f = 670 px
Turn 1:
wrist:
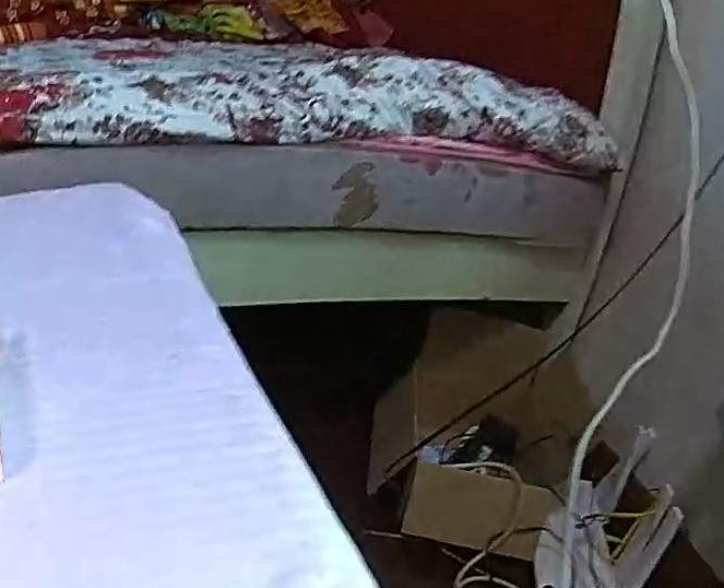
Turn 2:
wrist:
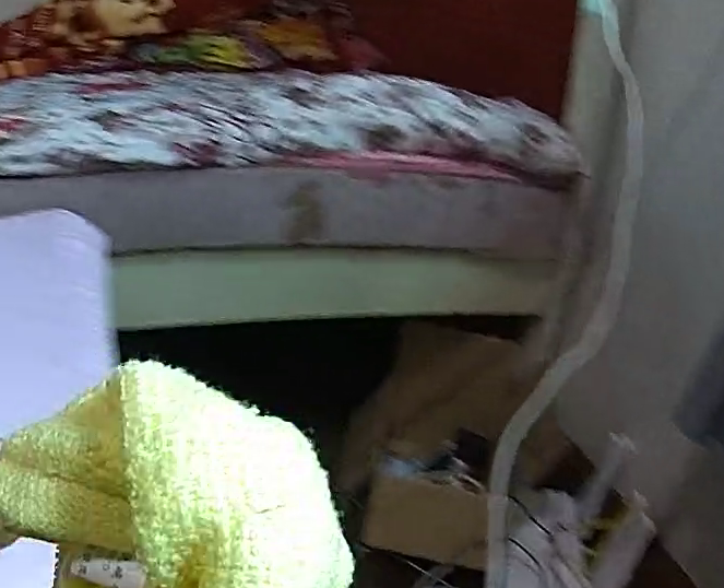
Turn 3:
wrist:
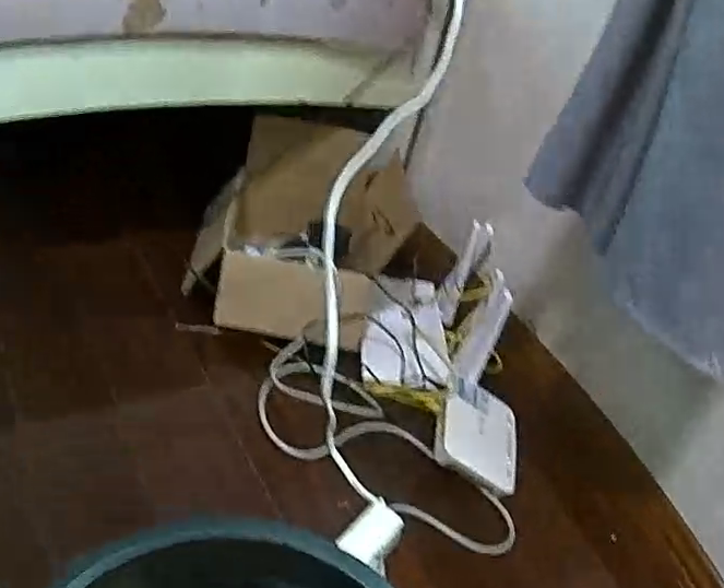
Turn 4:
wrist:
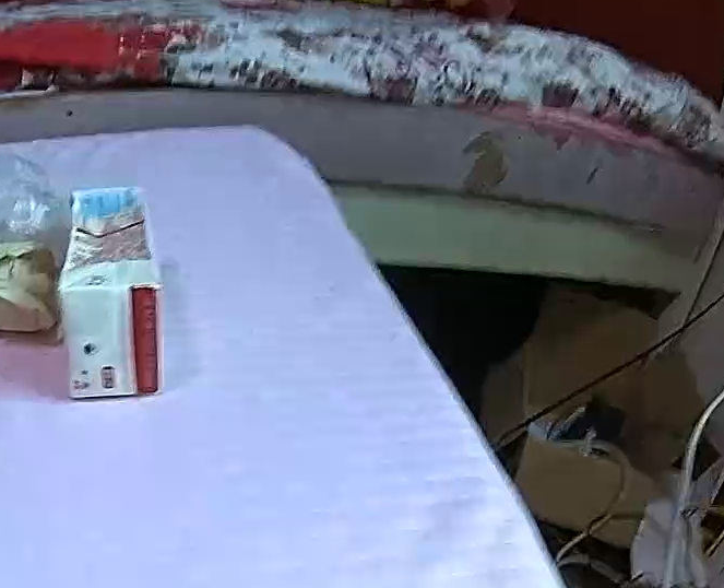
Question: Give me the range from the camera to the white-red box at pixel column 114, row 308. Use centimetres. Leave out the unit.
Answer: 23.0

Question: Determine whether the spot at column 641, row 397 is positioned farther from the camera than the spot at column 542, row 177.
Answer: Yes.

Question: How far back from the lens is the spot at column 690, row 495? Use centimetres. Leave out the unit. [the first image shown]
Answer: 88.8

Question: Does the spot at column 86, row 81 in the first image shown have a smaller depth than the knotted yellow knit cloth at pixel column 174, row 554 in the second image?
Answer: No.

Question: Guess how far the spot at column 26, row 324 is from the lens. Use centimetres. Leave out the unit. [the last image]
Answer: 26.9

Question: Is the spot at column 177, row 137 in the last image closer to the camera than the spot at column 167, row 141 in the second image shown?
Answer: Yes.

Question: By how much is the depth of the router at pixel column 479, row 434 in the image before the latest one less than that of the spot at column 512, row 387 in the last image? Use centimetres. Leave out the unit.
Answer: 17.8

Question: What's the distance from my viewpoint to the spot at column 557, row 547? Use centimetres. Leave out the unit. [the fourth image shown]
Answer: 81.1

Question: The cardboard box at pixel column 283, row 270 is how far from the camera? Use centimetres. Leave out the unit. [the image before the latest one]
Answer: 85.5

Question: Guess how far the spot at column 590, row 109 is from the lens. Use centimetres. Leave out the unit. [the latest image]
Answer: 81.4

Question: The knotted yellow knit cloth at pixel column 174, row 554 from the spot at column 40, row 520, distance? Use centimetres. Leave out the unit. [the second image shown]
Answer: 2.7

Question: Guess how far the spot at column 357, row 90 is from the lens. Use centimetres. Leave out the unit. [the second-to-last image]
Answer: 99.4

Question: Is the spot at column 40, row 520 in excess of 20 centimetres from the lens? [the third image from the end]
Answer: No.

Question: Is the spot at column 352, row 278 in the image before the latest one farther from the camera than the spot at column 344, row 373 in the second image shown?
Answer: No.

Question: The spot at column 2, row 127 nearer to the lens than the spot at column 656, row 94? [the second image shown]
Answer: Yes.

